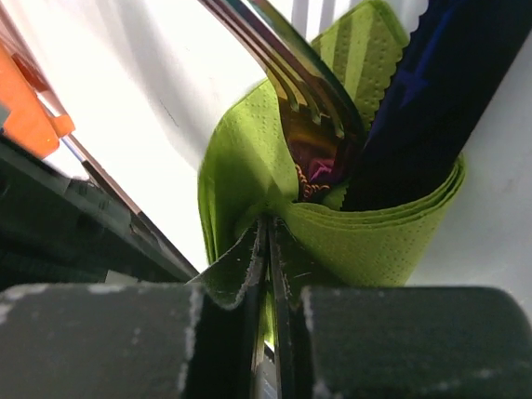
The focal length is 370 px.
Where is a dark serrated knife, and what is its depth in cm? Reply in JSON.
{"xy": [487, 4], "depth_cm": 5.0}
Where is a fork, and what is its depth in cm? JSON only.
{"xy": [322, 129], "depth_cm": 8.6}
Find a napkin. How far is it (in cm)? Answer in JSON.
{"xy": [247, 176], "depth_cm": 12.0}
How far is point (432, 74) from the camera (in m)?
0.061
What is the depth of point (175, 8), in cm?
11.3
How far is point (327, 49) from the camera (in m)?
0.074
